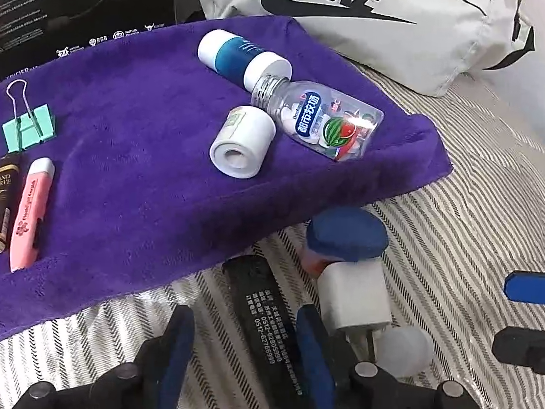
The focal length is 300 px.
(1) Find a white roll. Give the pixel, then the depth in mm.
Solution: (242, 141), 146 millimetres
(2) Where in the image can you see a pink highlighter?
Solution: (31, 213)
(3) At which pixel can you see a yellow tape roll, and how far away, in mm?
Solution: Yellow tape roll not found.
(4) Point to the purple towel, then give the depth in mm.
Solution: (151, 171), 167 millimetres
